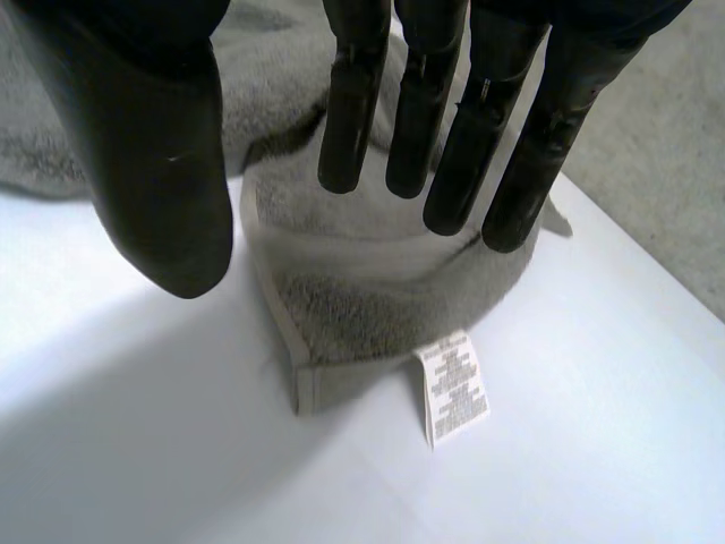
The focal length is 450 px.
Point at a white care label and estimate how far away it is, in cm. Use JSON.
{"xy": [457, 405], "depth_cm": 21.0}
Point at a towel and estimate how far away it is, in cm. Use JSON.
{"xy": [364, 288], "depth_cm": 21.4}
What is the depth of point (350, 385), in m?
0.18
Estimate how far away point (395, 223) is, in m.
0.27
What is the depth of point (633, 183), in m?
0.56
